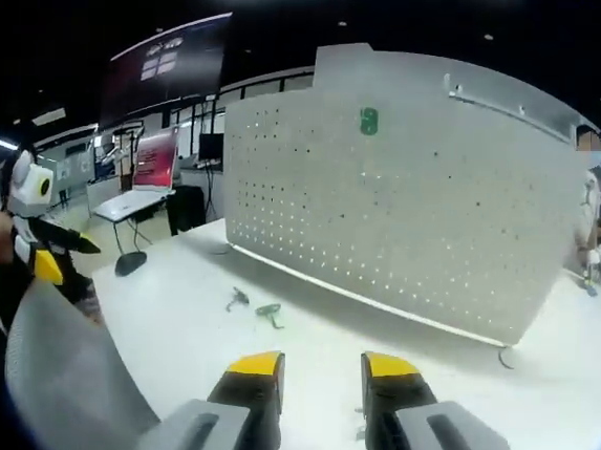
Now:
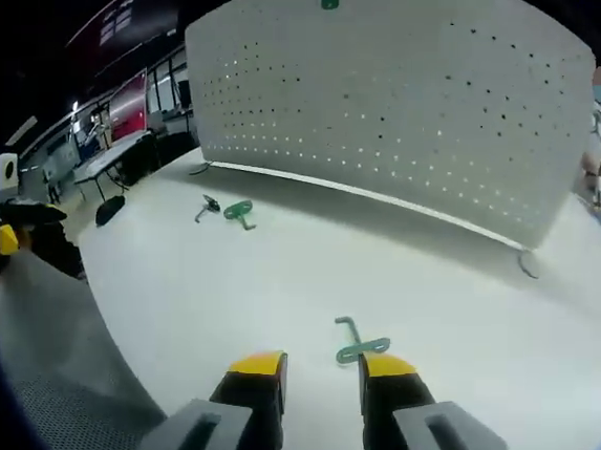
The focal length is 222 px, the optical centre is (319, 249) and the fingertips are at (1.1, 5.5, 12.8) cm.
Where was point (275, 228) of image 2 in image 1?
[293, 326]
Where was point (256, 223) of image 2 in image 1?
[280, 323]
